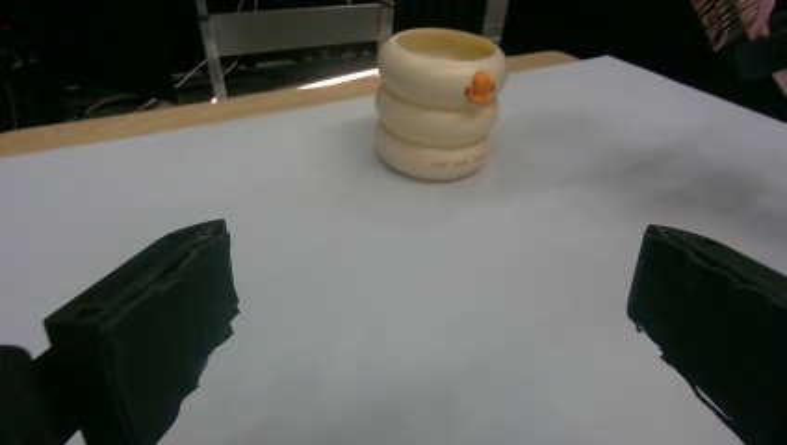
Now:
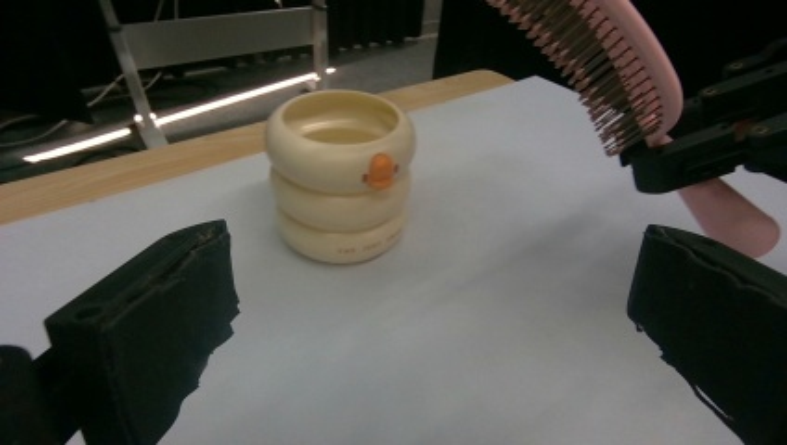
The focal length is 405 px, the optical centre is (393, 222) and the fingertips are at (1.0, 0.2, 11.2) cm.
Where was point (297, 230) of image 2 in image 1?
[397, 146]
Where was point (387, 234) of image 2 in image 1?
[474, 155]
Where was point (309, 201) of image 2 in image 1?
[412, 114]
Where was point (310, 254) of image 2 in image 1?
[405, 170]
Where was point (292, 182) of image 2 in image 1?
[399, 97]
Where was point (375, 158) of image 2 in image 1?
[477, 74]
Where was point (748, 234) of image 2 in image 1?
out of view
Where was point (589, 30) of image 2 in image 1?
out of view
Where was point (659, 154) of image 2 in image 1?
[760, 41]
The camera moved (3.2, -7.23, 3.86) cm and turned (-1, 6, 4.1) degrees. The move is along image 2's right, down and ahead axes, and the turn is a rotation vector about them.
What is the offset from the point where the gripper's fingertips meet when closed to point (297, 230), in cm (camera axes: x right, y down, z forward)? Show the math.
Match in image 1: (397, 146)
Lens distortion: small
Without the rotation = (397, 146) rotated by (1, -6, -4.1) degrees = (349, 140)
Disparity in y = 140 − 230 = -90 px
Pixels from centre = 140 − 222 = -82 px
Depth = (focal length × move down − pixels from centre × move ahead) ÷ disparity = (405 × (-7.23) − (-82) × 3.86) ÷ (-90) = (-2928.15 − (-316.52)) ÷ (-90) = -2611.63 ÷ (-90) = 29.0 cm
Right of the camera = (x − centre x) × depth ÷ focal length = (297 − 393) × 29.0 ÷ 405 = -6.9 cm
Down from the camera = (y − centre y) × depth ÷ focal length = (230 − 222) × 29.0 ÷ 405 = 0.6 cm
Offset = (right, down, depth) − fingertips = (-6.9, 0.6, 29.0) − (1.0, 0.2, 11.2) = (-7.9, 0.4, 17.8) cm
Is that point where the fingertips would close? no
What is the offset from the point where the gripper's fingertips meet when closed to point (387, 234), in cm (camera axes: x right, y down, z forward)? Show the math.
Match in image 1: (474, 155)
Lens distortion: small
Without the rotation = (474, 155) rotated by (1, -6, -4.1) degrees = (426, 145)
Disparity in y = 145 − 234 = -89 px
Pixels from centre = 145 − 222 = -77 px
Depth = (focal length × move down − pixels from centre × move ahead) ÷ disparity = (405 × (-7.23) − (-77) × 3.86) ÷ (-89) = (-2928.15 − (-297.22)) ÷ (-89) = -2630.93 ÷ (-89) = 29.6 cm
Right of the camera = (x − centre x) × depth ÷ focal length = (387 − 393) × 29.6 ÷ 405 = -0.4 cm
Down from the camera = (y − centre y) × depth ÷ focal length = (234 − 222) × 29.6 ÷ 405 = 0.9 cm
Offset = (right, down, depth) − fingertips = (-0.4, 0.9, 29.6) − (1.0, 0.2, 11.2) = (-1.4, 0.7, 18.4) cm
Is that point where the fingertips would close? no
